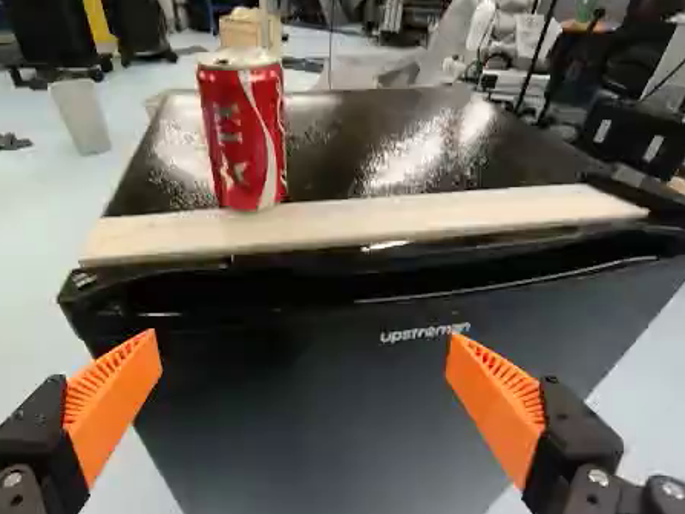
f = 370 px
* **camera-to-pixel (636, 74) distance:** 209.5 cm.
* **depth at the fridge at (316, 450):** 37.7 cm.
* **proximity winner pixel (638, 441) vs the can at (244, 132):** The can at (244, 132).
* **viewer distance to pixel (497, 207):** 30.6 cm.
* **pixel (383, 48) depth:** 494.3 cm.
